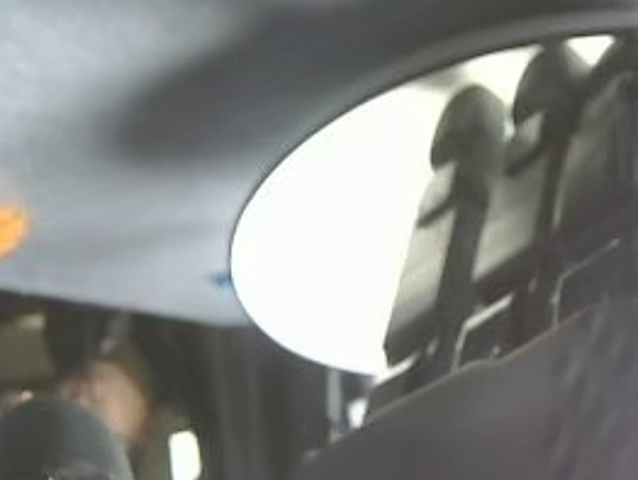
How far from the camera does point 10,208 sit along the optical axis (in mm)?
314

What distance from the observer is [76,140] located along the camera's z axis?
0.246 meters

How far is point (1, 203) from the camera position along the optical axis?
1.017 ft

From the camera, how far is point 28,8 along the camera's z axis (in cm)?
16.6

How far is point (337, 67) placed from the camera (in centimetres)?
20.1

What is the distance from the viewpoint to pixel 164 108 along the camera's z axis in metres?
0.225

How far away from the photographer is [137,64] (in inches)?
7.67

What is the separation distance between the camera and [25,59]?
19.0 cm
